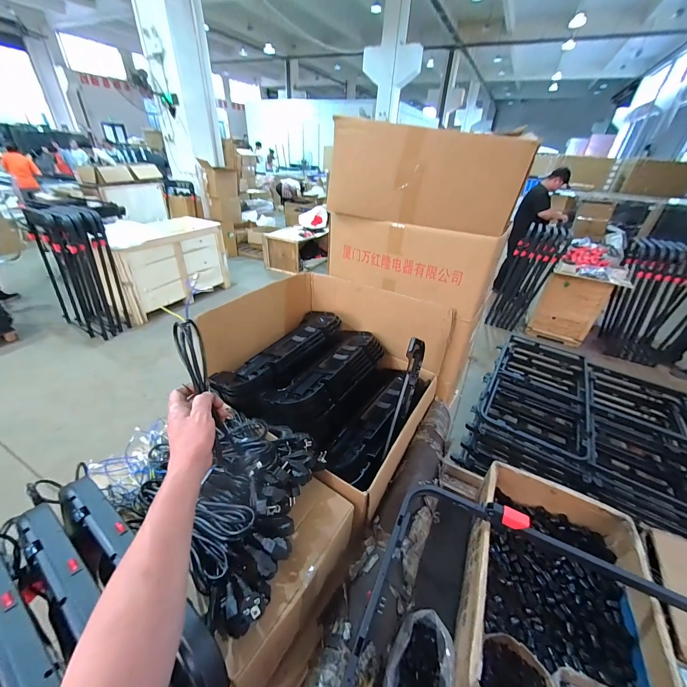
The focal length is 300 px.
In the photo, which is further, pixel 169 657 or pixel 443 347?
pixel 443 347

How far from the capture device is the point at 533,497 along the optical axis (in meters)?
0.854

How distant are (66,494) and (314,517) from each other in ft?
1.544

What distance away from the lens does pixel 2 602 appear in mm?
419

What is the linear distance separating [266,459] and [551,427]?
1822 millimetres

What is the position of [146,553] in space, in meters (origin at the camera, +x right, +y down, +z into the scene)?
(-0.224, 0.239, 0.340)

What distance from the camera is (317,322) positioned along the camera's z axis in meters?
1.084

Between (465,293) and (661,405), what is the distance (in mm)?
1829

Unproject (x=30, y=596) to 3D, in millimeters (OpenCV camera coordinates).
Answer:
(-622, 502, 595)

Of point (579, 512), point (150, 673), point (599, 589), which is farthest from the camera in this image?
point (579, 512)

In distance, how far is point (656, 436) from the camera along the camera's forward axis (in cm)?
152.6

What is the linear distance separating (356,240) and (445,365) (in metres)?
0.523

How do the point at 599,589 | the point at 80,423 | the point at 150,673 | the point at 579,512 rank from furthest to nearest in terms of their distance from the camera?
the point at 80,423, the point at 579,512, the point at 599,589, the point at 150,673

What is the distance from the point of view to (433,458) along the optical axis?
862 mm

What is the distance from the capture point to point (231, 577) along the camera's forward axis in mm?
517

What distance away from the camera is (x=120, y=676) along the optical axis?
0.269m

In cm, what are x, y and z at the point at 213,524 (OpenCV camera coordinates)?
(-25.1, 34.8, 57.6)

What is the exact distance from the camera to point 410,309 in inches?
39.50

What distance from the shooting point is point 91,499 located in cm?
55.3

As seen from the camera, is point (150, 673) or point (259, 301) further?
point (259, 301)

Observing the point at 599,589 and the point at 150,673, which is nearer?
the point at 150,673

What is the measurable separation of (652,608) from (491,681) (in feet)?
1.179

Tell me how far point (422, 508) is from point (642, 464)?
1648mm
